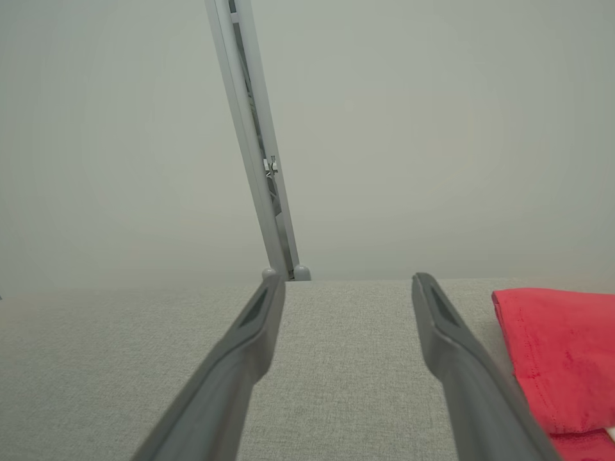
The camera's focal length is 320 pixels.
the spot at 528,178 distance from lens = 22.4 inches.
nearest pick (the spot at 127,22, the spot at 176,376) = The spot at 176,376.
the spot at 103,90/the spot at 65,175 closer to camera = The spot at 103,90.
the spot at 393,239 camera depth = 27.3 inches.
